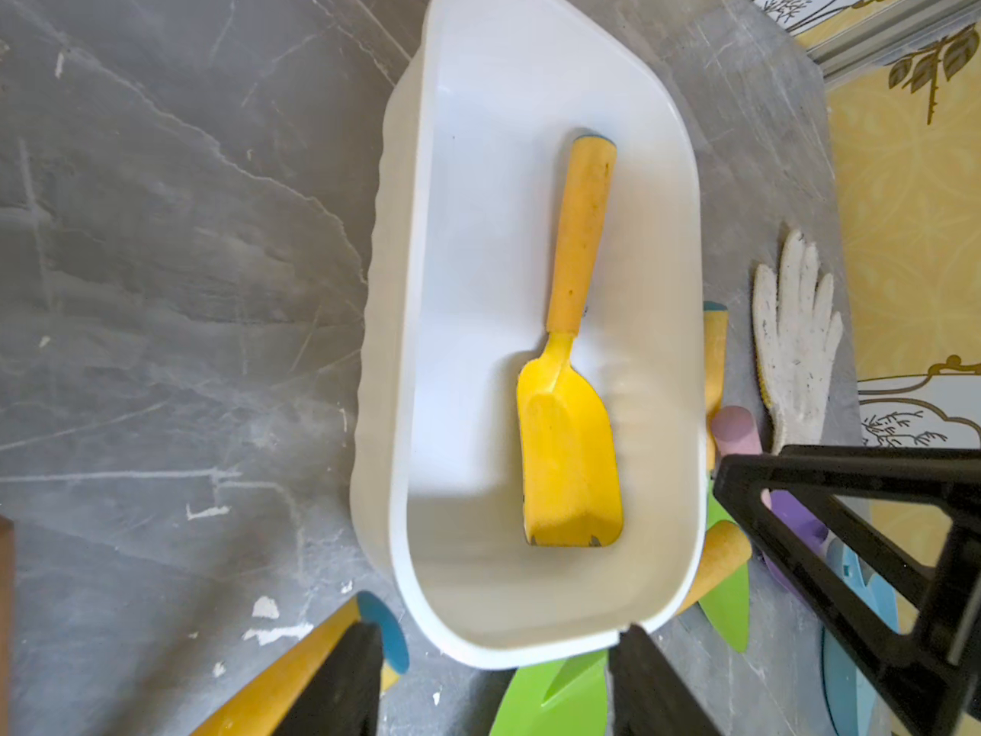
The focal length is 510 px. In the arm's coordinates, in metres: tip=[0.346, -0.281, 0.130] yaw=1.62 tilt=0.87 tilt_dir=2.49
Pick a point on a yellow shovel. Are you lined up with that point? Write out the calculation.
Yellow shovel: pixel (572, 483)
Spot straight below the gripper: (288, 550)
Offset right in the picture ≈ 0.128 m
Offset up in the picture ≈ 0.018 m
Picture right, in the arm's axes = (cos(yaw), sin(yaw)) = (cos(1.62), sin(1.62)) = (-0.049, 0.999)
Picture up, in the arm's axes = (-sin(yaw), cos(yaw)) = (-0.999, -0.049)
Move = offset right * picture right + offset up * picture up = 0.128 * (-0.049, 0.999) + 0.018 * (-0.999, -0.049) = (-0.024, 0.127) m
Target = tip + move = (0.346, -0.281) + (-0.024, 0.127) = (0.322, -0.154) m
Distance to move = sqrt((-0.024)^2 + 0.127^2) = 0.129 m
Lined up (within 0.02 m)? 0.129 >= 0.02, so no
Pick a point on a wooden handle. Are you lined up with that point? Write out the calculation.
Wooden handle: pixel (592, 153)
Spot straight below the gripper: (288, 550)
Offset right in the picture ≈ 0.139 m
Offset up in the picture ≈ 0.179 m
Picture right, in the arm's axes = (cos(yaw), sin(yaw)) = (cos(1.62), sin(1.62)) = (-0.049, 0.999)
Picture up, in the arm's axes = (-sin(yaw), cos(yaw)) = (-0.999, -0.049)
Move = offset right * picture right + offset up * picture up = 0.139 * (-0.049, 0.999) + 0.179 * (-0.999, -0.049) = (-0.186, 0.130) m
Target = tip + move = (0.346, -0.281) + (-0.186, 0.130) = (0.160, -0.151) m
Distance to move = sqrt((-0.186)^2 + 0.130^2) = 0.227 m
Lined up (within 0.02 m)? 0.227 >= 0.02, so no
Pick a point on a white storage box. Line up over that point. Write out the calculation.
White storage box: pixel (516, 77)
Spot straight below the gripper: (288, 550)
Offset right in the picture ≈ 0.089 m
Offset up in the picture ≈ 0.203 m
Picture right, in the arm's axes = (cos(yaw), sin(yaw)) = (cos(1.62), sin(1.62)) = (-0.049, 0.999)
Picture up, in the arm's axes = (-sin(yaw), cos(yaw)) = (-0.999, -0.049)
Move = offset right * picture right + offset up * picture up = 0.089 * (-0.049, 0.999) + 0.203 * (-0.999, -0.049) = (-0.207, 0.079) m
Target = tip + move = (0.346, -0.281) + (-0.207, 0.079) = (0.139, -0.202) m
Distance to move = sqrt((-0.207)^2 + 0.079^2) = 0.222 m
Lined up already (within 0.02 m)? 0.222 >= 0.02, so no
